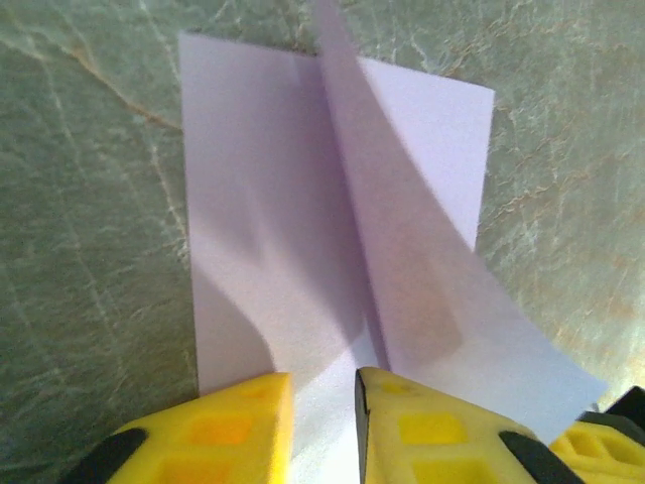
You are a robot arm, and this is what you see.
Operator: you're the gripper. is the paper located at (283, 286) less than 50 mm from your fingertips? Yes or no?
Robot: yes
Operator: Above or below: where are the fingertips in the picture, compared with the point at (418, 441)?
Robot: above
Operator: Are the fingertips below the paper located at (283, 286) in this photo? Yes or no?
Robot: yes
